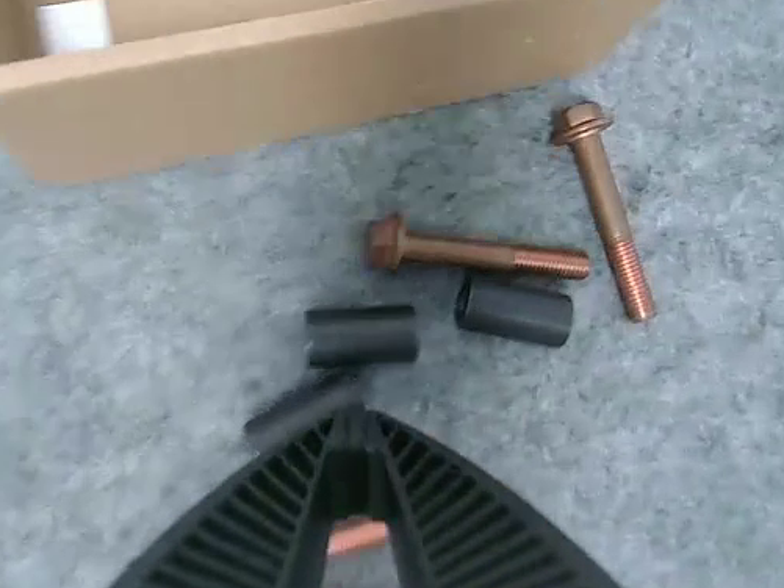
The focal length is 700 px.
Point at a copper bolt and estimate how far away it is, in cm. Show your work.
Position in the image: (578, 125)
Edges: (575, 104), (621, 298)
Apparent size = √((621 − 575)² + (298 − 104)²) = 199 px
Real size ≈ 6.6 cm
Distance from the camera = focal length × real size / apparent size = 700 × 6.6 / 199 = 23.2 cm
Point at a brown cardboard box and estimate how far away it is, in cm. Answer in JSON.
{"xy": [258, 35], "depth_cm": 16.6}
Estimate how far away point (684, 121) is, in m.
0.25
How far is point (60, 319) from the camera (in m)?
0.21
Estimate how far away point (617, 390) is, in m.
0.24
